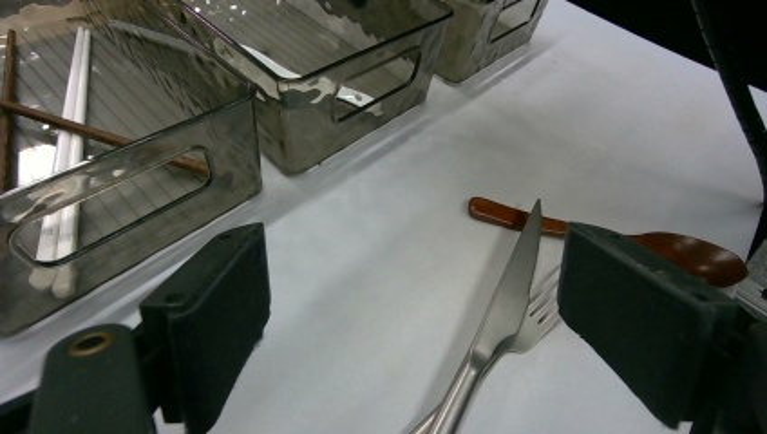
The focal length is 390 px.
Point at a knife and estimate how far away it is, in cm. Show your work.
Pixel: (503, 313)
Endpoints: (484, 316), (516, 331)
Size in the image = sqrt((516 - 484)**2 + (331 - 316)**2) = 35 px
True size ~ 2.0 cm
Depth = focal length * true size / size in the image = 390 * 2.0 / 35 = 22.3 cm
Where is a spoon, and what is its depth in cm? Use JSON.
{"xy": [704, 259], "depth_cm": 25.7}
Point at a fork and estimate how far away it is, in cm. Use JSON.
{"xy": [541, 315], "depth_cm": 23.2}
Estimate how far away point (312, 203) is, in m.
0.256
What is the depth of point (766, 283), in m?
0.270
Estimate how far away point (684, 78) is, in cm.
44.2
